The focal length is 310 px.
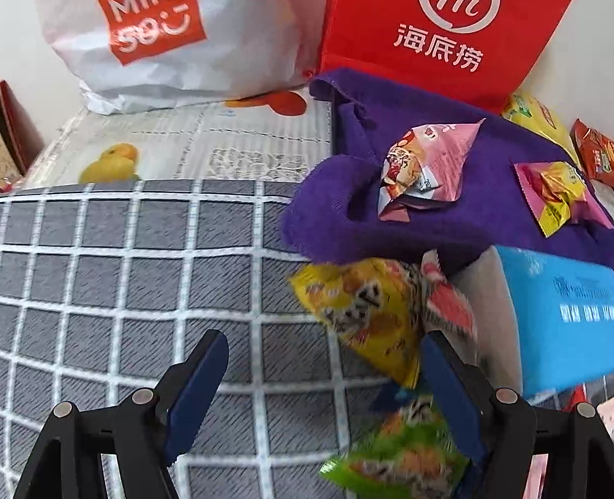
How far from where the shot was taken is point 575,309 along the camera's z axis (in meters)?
0.126

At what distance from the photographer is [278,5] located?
0.208 m

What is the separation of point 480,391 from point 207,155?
0.770 feet

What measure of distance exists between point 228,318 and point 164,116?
0.212 metres

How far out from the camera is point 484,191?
0.249 metres

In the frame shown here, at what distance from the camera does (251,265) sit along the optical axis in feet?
0.583

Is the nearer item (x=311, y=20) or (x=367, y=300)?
(x=367, y=300)

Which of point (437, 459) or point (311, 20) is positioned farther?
point (311, 20)

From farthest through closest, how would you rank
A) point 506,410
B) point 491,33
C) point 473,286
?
point 491,33, point 473,286, point 506,410

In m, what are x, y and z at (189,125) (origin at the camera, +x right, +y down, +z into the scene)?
(-0.107, -0.112, 0.247)

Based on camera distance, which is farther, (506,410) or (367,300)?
(367,300)

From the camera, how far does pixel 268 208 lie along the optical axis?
19.7 centimetres

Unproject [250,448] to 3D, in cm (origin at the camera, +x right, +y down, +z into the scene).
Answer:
(-3.0, 10.0, 12.9)

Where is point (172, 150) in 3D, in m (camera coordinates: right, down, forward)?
(-0.113, -0.082, 0.228)

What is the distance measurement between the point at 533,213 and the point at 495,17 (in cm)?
20.3

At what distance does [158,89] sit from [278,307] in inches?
9.23

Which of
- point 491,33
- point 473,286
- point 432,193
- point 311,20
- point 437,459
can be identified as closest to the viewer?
point 437,459

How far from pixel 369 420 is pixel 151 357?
122 millimetres

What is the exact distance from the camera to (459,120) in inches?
11.49

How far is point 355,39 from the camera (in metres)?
0.244

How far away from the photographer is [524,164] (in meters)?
0.263

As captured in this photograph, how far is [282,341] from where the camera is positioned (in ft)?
0.527

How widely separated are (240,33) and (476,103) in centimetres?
26.1
